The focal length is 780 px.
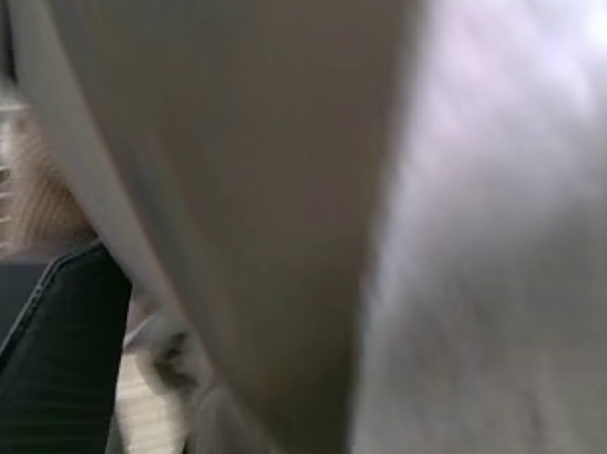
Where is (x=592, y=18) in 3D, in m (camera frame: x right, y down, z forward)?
(0.022, -0.016, 0.057)

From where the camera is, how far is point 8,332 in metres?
0.071

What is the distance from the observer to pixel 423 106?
0.062 m

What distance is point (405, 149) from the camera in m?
0.063

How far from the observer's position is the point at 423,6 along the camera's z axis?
6.0 cm

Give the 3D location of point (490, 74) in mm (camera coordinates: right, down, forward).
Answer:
(15, -12, 60)

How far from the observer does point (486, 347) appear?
6.4 cm

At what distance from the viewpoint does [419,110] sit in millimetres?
62

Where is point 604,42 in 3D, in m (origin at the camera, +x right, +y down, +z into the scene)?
(0.023, -0.014, 0.058)

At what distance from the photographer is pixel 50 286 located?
77mm

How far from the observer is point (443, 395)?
2.58 inches

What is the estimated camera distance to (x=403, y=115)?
6.2 cm
